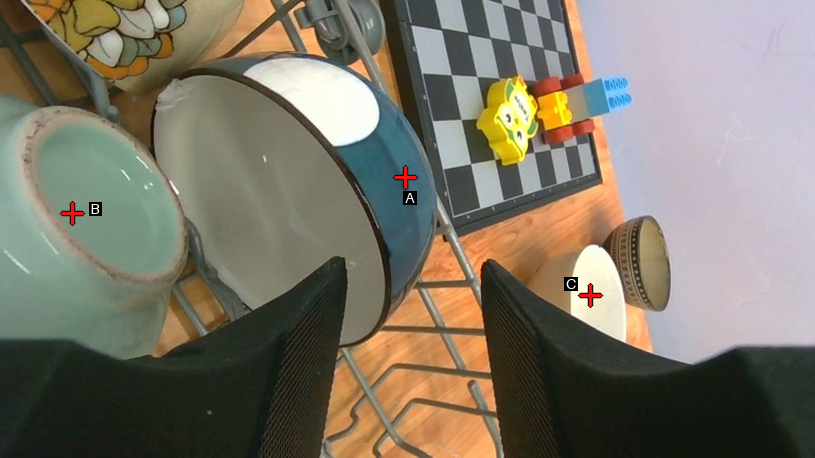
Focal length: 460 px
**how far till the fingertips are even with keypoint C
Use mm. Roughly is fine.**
around 136 mm

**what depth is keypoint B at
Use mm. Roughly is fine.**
around 107 mm

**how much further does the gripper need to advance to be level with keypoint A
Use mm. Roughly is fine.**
around 20 mm

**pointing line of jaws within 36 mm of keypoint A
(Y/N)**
Y

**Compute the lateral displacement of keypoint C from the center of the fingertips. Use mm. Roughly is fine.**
right: 166 mm

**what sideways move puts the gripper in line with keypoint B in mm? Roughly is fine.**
left: 79 mm

